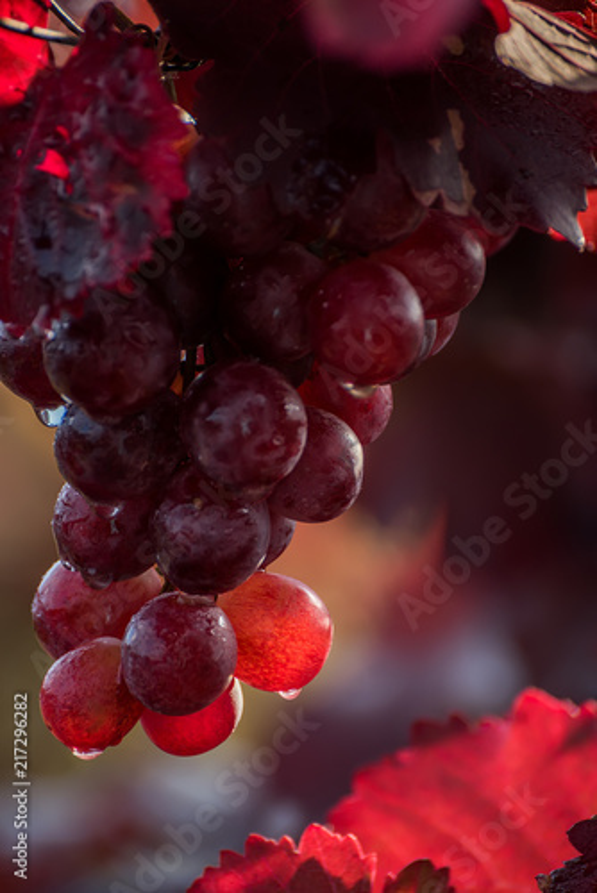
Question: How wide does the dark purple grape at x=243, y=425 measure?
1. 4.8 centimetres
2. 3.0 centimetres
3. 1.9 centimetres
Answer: 3. 1.9 centimetres

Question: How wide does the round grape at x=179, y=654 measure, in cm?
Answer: 1.8 centimetres

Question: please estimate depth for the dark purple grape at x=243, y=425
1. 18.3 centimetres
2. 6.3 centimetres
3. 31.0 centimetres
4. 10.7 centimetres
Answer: 1. 18.3 centimetres

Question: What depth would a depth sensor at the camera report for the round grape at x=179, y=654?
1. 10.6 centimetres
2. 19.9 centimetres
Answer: 2. 19.9 centimetres

